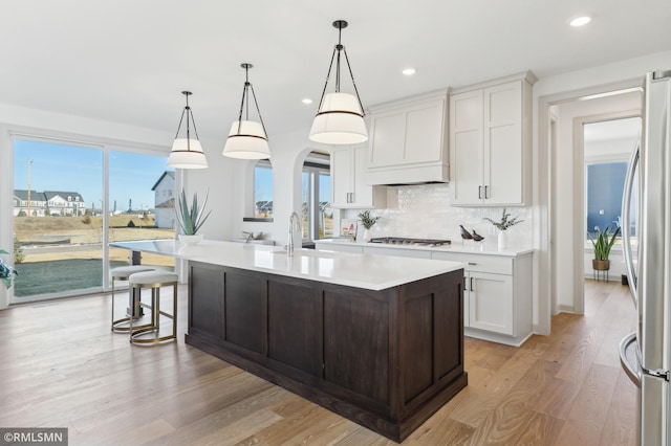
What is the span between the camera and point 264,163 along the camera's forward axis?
7.66m

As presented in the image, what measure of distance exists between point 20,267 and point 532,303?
6315 millimetres

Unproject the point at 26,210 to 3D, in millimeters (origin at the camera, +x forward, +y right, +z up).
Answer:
(5098, -4129, 161)

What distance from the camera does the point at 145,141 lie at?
607 centimetres

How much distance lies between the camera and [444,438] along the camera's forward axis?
2088mm

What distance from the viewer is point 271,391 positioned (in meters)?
2.63

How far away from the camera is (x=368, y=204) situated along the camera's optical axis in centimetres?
502

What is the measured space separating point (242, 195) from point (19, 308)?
3669 millimetres

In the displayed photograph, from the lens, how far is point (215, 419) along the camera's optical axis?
227 cm

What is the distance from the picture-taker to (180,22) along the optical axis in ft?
9.07

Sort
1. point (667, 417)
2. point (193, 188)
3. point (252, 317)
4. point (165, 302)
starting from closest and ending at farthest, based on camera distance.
1. point (667, 417)
2. point (252, 317)
3. point (165, 302)
4. point (193, 188)

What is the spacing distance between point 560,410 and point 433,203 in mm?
2758

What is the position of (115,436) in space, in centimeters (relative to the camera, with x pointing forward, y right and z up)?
(209, -120, -117)

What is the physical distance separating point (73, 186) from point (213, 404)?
459 cm

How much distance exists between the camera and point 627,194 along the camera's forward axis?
1.49 meters

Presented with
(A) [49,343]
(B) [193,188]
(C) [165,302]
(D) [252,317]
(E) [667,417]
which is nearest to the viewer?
(E) [667,417]

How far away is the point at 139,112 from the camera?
17.0 feet

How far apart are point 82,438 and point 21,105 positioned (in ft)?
15.3

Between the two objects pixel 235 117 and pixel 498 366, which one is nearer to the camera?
pixel 498 366

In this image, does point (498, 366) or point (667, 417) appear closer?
point (667, 417)

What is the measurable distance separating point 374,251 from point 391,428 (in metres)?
2.54

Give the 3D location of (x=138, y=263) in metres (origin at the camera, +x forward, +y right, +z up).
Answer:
(5.76, -2.97, -0.61)

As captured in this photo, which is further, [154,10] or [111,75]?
[111,75]
